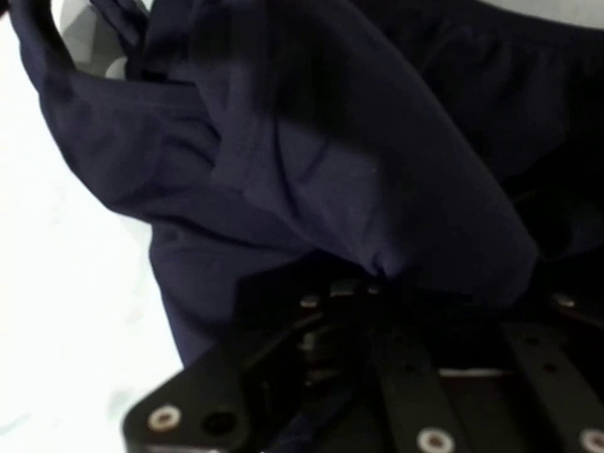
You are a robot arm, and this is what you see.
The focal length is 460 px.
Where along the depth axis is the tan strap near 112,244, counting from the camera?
I can't answer that: there isn't a tan strap in the photo.
please estimate depth for point 140,80
Maybe 168 mm.
Point to the cloth, then give the depth in mm.
189,189, 161 mm
What's the depth of point 346,246 in this frame?
Estimated at 129 mm.
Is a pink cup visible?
no
